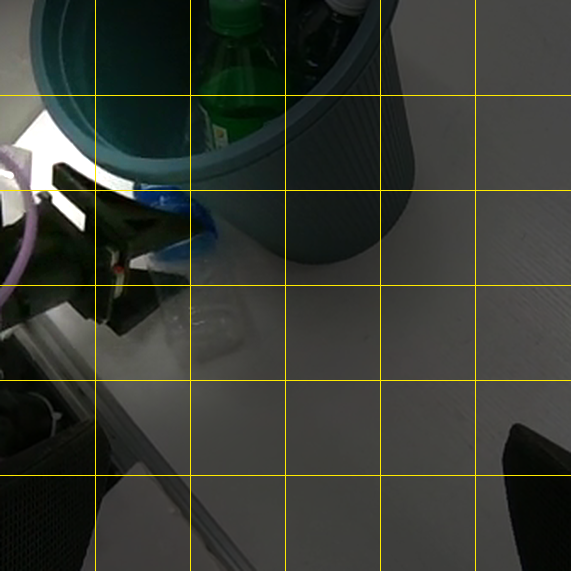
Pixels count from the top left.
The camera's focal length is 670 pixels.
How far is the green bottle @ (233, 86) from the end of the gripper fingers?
32.9 cm
